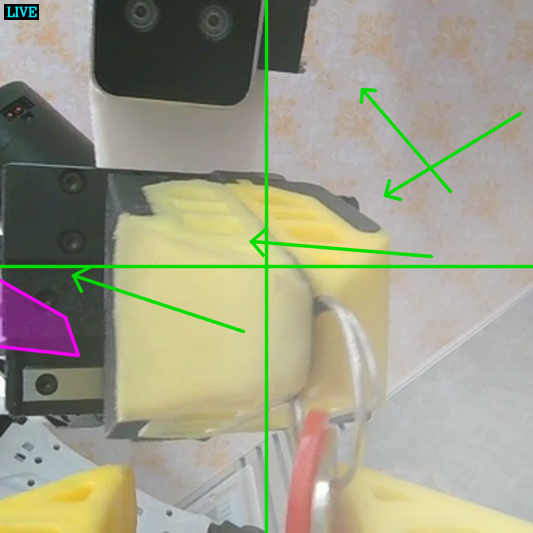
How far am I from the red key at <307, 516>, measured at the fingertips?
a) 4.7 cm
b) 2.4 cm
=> b
